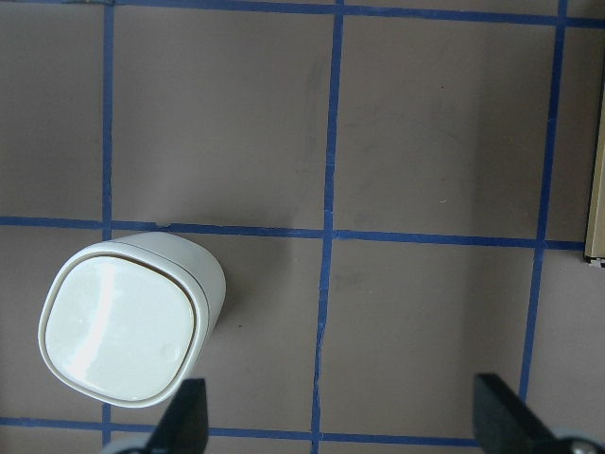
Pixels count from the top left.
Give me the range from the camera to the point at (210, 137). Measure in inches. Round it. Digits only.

18

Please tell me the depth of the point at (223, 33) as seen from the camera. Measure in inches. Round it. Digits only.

18

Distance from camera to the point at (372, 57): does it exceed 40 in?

Nope.

